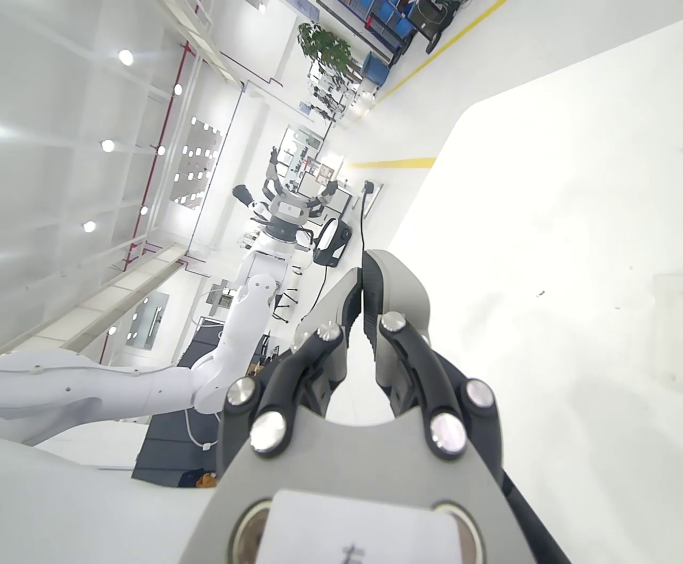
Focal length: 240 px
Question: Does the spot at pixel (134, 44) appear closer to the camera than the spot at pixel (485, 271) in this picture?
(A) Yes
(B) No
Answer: B

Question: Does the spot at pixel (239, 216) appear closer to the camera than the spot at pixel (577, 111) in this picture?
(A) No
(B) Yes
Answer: A

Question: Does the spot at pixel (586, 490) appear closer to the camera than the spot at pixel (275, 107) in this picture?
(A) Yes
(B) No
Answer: A

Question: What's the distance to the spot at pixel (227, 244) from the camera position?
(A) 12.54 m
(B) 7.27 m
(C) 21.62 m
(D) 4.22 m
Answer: B

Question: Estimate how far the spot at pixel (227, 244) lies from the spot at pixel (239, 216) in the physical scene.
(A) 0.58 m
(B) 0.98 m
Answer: B

